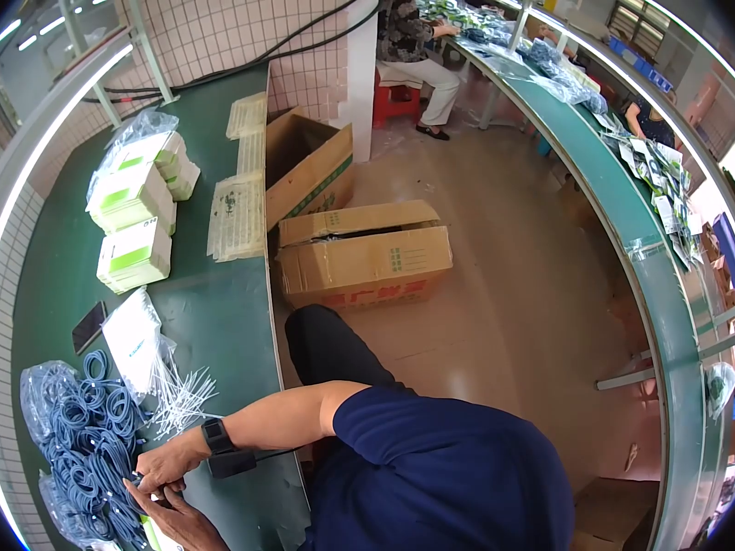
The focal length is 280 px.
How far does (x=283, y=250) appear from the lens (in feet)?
3.044

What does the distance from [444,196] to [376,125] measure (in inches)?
29.85

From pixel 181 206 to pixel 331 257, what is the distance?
20.42 inches

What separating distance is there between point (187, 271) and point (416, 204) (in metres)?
0.865

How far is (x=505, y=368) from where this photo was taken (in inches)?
46.37

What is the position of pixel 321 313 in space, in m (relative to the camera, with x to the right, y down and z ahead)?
(-0.111, 0.092, 0.678)

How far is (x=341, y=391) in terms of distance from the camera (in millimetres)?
370

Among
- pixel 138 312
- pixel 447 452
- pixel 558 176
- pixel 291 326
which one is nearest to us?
pixel 447 452

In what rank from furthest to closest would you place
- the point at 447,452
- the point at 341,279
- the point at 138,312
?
the point at 341,279 → the point at 138,312 → the point at 447,452

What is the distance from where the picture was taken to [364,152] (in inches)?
61.89

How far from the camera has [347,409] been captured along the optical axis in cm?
32.3

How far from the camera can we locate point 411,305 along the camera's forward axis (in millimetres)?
1308

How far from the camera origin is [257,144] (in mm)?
659

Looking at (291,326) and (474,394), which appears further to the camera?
(474,394)

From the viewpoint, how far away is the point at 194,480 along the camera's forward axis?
0.355 metres

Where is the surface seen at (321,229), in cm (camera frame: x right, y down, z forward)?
(-16.7, -16.6, 100.4)

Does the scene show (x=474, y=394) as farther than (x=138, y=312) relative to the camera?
Yes

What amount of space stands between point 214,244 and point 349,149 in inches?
35.00

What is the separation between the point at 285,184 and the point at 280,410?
2.762 ft

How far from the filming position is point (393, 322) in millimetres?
1274

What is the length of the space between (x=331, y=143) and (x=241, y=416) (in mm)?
1050

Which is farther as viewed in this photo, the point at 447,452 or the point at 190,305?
the point at 190,305

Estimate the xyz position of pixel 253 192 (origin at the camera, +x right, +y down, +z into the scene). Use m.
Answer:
(-0.258, -0.189, 0.586)
